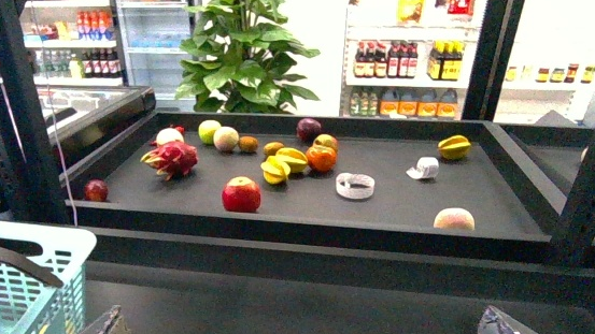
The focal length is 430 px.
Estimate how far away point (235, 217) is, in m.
0.898
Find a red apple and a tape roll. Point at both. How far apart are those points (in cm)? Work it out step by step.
Red apple: at (242, 191), depth ≈ 101.2 cm
Tape roll: at (352, 186), depth ≈ 114.4 cm
Gap in the image plane ≈ 28.9 cm
Depth gap = 114.4 - 101.2 = 13.2 cm
Total distance = √(gap in the image plane² + depth gap²) = √(28.9² + 13.2²) = 31.8 cm
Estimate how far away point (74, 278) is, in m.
0.553
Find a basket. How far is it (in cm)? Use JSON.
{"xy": [34, 317], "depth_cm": 45.9}
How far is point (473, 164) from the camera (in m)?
1.271
